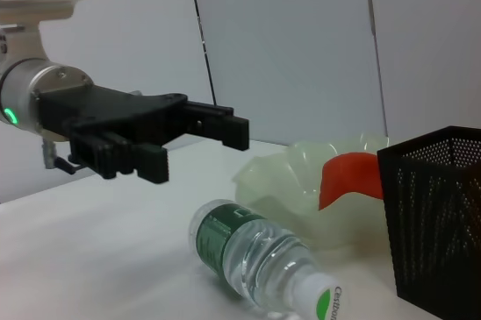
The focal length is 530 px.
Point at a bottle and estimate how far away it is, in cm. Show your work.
Pixel: (263, 262)
Opposite edges: (240, 296), (295, 235)
Size in the image = √((295 − 240)² + (296 − 235)²) = 82 px
True size ≈ 6.1 cm
Depth = focal length × true size ÷ size in the image = 530 × 6.1 ÷ 82 = 39.4 cm
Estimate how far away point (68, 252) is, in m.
0.58
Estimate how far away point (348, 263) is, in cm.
44.4
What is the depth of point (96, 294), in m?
0.47
